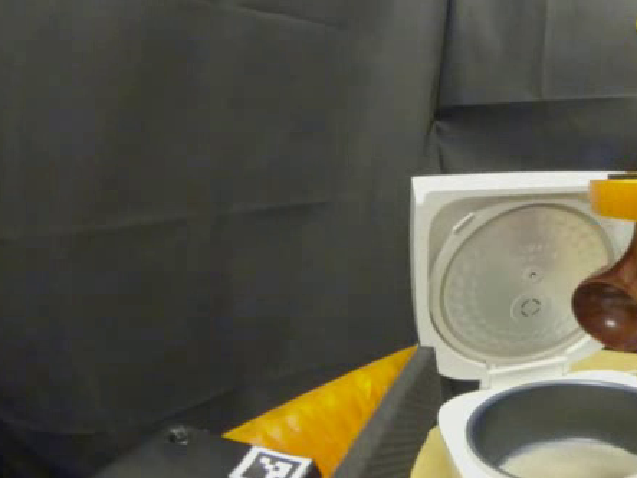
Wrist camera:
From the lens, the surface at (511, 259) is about 17.3 in away.
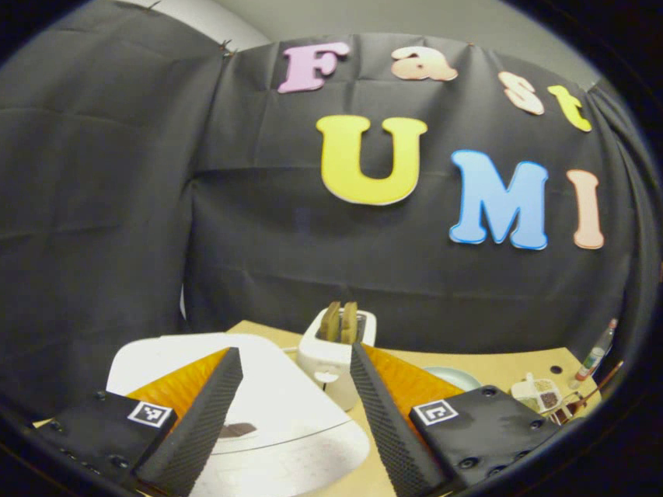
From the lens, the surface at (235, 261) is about 32.6 in away.
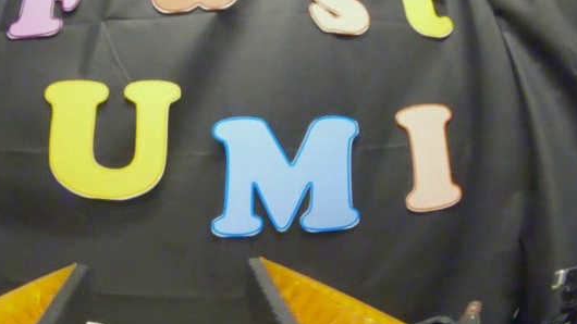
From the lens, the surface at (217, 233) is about 31.9 in away.
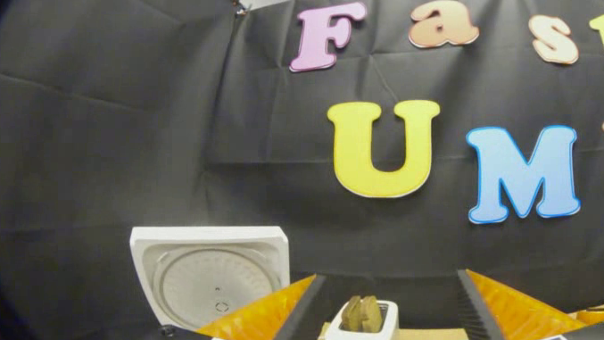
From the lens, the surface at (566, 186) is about 22.4 in away.
